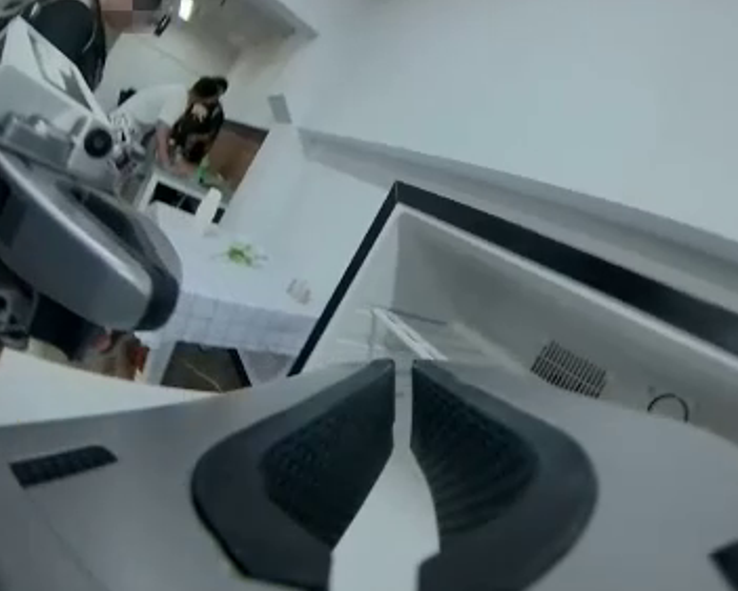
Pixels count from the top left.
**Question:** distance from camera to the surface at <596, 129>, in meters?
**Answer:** 0.649 meters

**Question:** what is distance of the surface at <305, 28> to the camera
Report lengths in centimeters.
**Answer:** 171.0 centimeters

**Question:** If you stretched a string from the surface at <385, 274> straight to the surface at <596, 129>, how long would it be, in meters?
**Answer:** 0.772 meters

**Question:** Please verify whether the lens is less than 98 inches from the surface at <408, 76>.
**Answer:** yes

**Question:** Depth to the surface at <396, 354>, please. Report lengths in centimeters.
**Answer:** 43.2 centimeters

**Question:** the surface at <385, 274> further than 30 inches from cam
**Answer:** no

